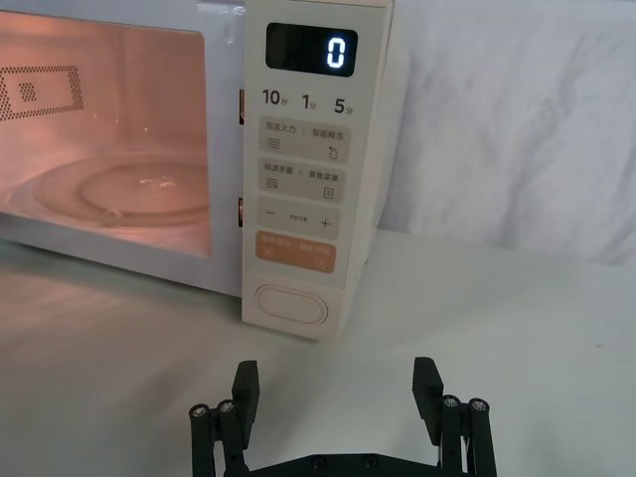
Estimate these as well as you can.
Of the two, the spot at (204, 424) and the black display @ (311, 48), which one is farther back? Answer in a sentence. The black display @ (311, 48) is further.
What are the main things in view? Microwave, white cloth, pale tabletop, black gripper
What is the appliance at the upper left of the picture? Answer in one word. Microwave
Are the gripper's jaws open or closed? Open
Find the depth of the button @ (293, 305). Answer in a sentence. I'd say 29.5 centimeters.
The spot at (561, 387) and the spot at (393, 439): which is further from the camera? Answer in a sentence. That would be the spot at (561, 387).
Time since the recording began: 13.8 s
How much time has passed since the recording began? 13.8 seconds have passed since the recording began.
